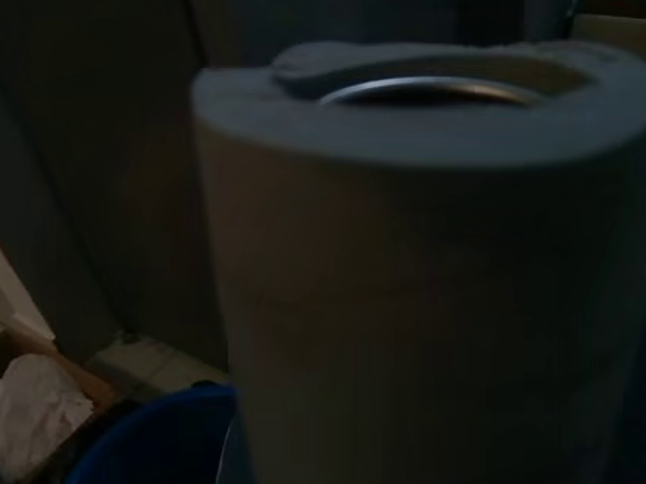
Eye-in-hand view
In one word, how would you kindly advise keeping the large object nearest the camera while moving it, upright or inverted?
Upright
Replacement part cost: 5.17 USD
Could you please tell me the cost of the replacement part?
The replacement part costs 5.17 USD.
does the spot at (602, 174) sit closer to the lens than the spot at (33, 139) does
yes
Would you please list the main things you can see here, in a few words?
Pale hollow cylinder, metallic ring, blue rounded container, crumpled whitish material, tiled floor
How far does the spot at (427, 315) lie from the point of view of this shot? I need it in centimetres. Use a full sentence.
From where the picture was taken, the spot at (427, 315) is about 6.8 cm away.
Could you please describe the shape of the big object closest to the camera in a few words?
A rounded, hollow cylinder
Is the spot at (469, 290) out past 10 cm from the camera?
no
